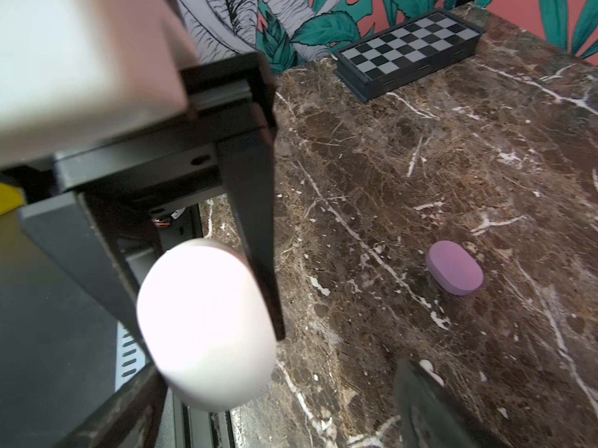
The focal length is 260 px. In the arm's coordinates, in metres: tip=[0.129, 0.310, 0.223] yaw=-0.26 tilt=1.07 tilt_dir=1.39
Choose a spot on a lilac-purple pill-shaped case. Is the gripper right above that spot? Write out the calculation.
Lilac-purple pill-shaped case: pixel (455, 271)
Going straight down, the gripper lands at: (276, 375)
Gap right in the picture ≈ 0.175 m
Gap up in the picture ≈ 0.110 m
Picture right, in the arm's axes = (cos(yaw), sin(yaw)) = (cos(-0.26), sin(-0.26)) = (0.966, -0.257)
Picture up, in the arm's axes = (-sin(yaw), cos(yaw)) = (0.257, 0.966)
Move = gap right × picture right + gap up × picture up = 0.175 × (0.966, -0.257) + 0.110 × (0.257, 0.966) = (0.197, 0.061) m
New position = tip + move = (0.129, 0.310) + (0.197, 0.061) = (0.326, 0.371) m
Distance to move = √(0.197² + 0.061²) = 0.206 m
Lined up (within 0.02 m)? 0.206 ≥ 0.02, so no
